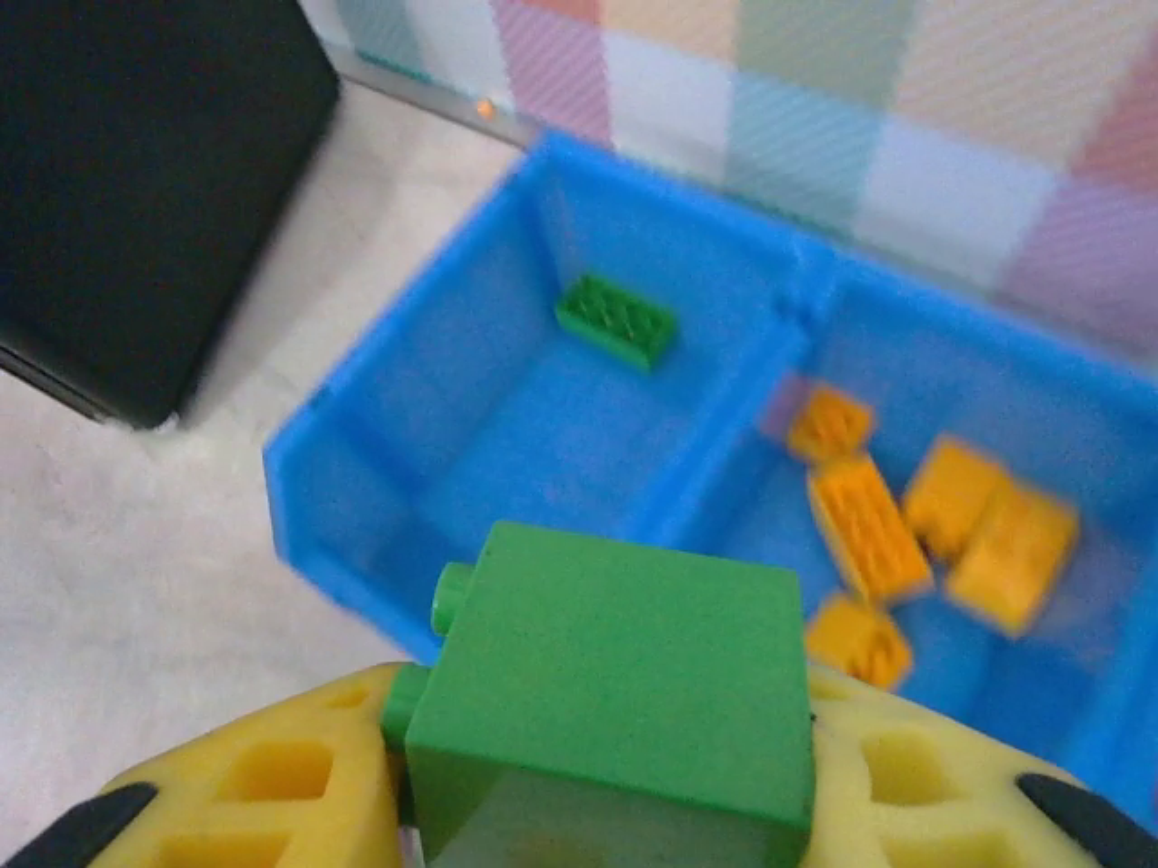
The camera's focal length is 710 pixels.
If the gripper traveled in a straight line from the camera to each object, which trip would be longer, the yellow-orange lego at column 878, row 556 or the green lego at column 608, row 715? the yellow-orange lego
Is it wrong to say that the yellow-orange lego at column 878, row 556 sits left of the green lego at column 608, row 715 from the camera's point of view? yes
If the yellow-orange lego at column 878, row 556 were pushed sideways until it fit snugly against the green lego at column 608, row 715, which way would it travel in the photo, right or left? left
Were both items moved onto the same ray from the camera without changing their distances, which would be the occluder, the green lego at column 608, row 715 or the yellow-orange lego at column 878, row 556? the green lego
